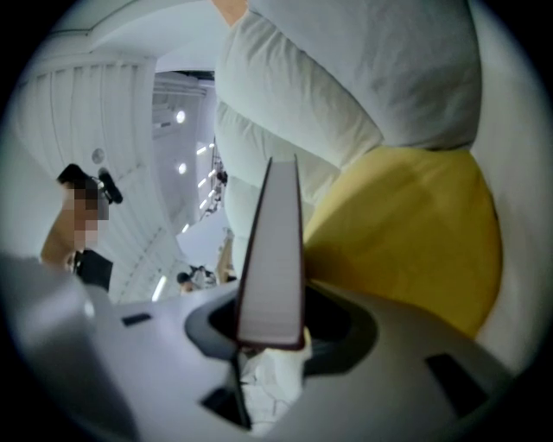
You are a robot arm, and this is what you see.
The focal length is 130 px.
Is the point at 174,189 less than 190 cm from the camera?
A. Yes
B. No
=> B. No
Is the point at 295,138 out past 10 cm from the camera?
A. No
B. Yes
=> B. Yes
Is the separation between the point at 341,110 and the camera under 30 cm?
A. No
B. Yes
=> B. Yes
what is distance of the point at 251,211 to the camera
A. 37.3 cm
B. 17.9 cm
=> A. 37.3 cm
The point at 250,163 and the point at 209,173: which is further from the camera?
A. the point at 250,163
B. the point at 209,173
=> B. the point at 209,173
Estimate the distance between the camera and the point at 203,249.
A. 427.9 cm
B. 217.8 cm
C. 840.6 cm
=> A. 427.9 cm
